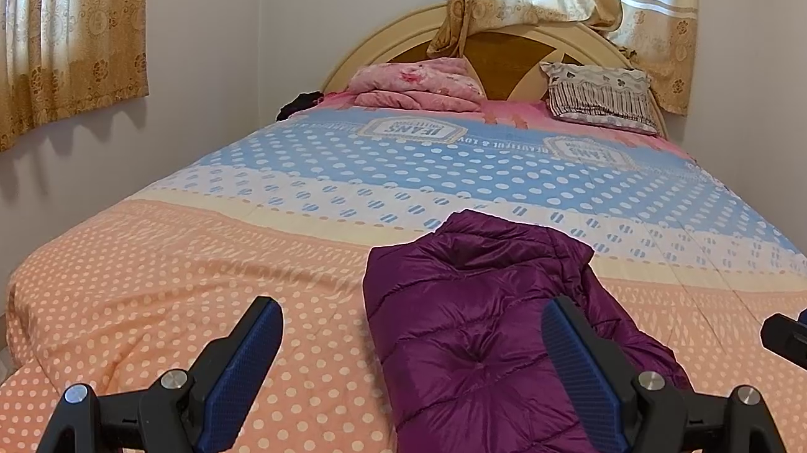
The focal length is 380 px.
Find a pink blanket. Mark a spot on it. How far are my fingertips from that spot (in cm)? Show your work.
Where the fingertips would meet: pixel (408, 295), depth ≈ 13.1 cm
Pink blanket: pixel (442, 84), depth ≈ 154.2 cm
Ahead = object depth − fingertip depth = 154.2 − 13.1 = 141.1 cm
Right of the fingertips ≈ 13.7 cm
Down from the fingertips ≈ -49.7 cm
Total distance = √(ahead² + right² + down²) = √(141.1² + 13.7² + (-49.7)²) = 150.2 cm
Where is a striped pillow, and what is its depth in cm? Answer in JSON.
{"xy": [591, 95], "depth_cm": 159.4}
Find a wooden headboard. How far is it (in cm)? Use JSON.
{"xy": [507, 56], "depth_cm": 181.7}
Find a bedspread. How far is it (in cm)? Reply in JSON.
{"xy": [283, 213], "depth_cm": 63.5}
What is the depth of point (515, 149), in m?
1.065
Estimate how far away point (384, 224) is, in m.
0.618
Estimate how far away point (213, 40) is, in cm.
171.9
